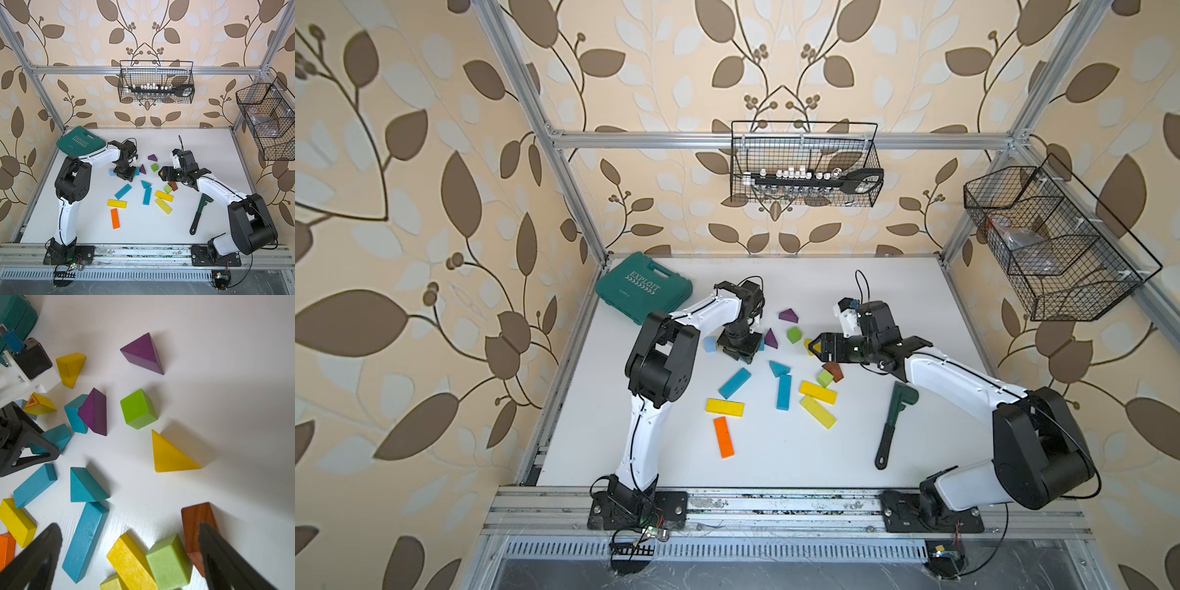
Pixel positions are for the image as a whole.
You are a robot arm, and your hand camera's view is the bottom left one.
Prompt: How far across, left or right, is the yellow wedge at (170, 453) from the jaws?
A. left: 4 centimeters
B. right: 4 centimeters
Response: B. right: 4 centimeters

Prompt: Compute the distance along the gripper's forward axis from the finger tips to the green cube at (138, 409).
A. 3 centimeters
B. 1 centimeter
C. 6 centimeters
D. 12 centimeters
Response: D. 12 centimeters

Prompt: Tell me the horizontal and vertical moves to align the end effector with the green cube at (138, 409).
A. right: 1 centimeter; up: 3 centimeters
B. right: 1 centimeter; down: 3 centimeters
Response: A. right: 1 centimeter; up: 3 centimeters

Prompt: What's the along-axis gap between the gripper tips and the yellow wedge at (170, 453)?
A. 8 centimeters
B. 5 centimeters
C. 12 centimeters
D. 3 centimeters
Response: A. 8 centimeters

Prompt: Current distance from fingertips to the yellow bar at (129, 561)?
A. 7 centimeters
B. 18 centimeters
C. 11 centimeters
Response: C. 11 centimeters

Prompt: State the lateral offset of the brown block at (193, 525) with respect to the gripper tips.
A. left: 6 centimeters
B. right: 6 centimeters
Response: B. right: 6 centimeters

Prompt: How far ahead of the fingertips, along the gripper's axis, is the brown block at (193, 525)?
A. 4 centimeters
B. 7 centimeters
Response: A. 4 centimeters

